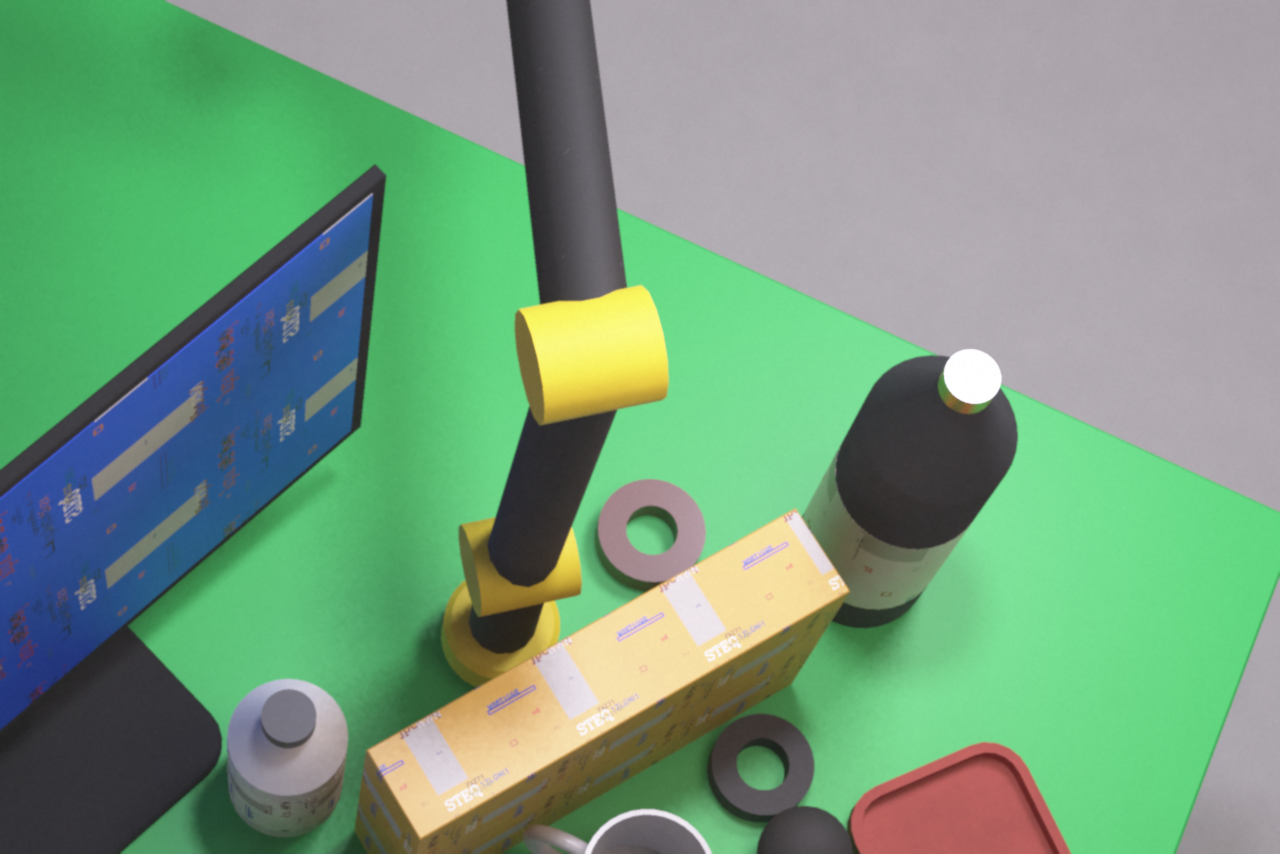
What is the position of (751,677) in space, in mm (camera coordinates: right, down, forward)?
(64, 144, 1689)

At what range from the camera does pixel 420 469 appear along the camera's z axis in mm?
1816

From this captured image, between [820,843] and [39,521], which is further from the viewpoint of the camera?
[820,843]

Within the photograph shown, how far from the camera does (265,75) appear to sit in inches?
74.74

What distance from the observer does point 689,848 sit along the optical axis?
1.696m

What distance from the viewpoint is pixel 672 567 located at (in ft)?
5.884

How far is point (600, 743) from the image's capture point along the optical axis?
5.238 feet

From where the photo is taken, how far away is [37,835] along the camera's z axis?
1.696 m

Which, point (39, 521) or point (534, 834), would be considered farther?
point (534, 834)

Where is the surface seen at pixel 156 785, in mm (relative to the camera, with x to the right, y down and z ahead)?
(-283, 210, 1715)

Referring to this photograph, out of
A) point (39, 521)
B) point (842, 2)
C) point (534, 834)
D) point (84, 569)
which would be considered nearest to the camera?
point (39, 521)

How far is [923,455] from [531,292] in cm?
37.7

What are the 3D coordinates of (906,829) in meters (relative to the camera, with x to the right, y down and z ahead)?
(0.161, 0.243, 1.770)

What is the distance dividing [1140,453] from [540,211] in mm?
655

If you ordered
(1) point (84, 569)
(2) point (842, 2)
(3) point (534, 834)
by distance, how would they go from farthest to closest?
1. (2) point (842, 2)
2. (3) point (534, 834)
3. (1) point (84, 569)

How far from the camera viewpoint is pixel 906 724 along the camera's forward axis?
179.6cm

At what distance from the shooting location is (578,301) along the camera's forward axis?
1317 millimetres

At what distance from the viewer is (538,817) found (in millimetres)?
1697

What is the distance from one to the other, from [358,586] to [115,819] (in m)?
0.203

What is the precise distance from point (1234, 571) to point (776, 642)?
0.378m

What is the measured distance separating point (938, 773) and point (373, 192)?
0.577m

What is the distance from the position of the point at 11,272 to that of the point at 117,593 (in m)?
0.309
